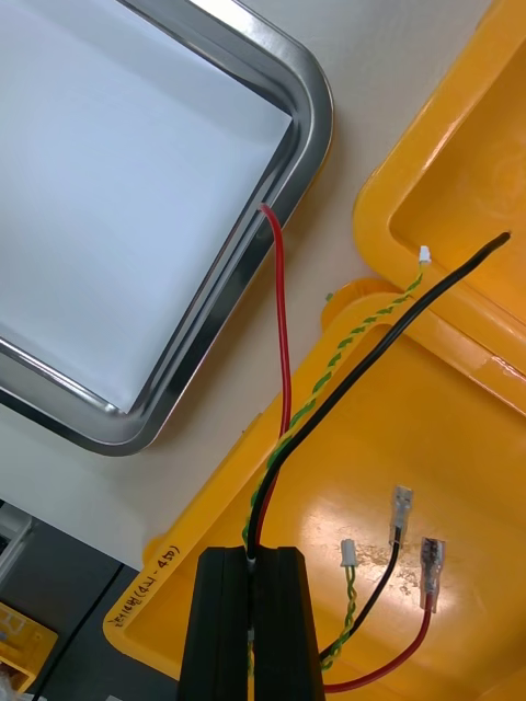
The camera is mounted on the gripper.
the yellow bin near 461,438 distance from lens (centimetres)	28.3
distance from camera to pixel 190,154 (centimetres)	23.8
camera depth of pixel 429,107 (centimetres)	16.3
range the yellow bin near 461,438 to pixel 319,467 (centimetres)	9.6
viewer distance to pixel 284,217 (centimetres)	21.5
